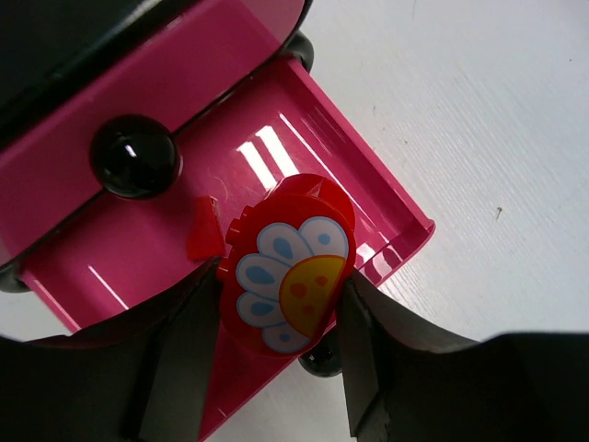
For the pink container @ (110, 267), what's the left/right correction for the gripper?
My estimate is 0.098 m to the left.
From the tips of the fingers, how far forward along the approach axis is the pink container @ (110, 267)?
The pink container @ (110, 267): 0.028 m.
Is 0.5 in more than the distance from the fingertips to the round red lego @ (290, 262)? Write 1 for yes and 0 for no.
0
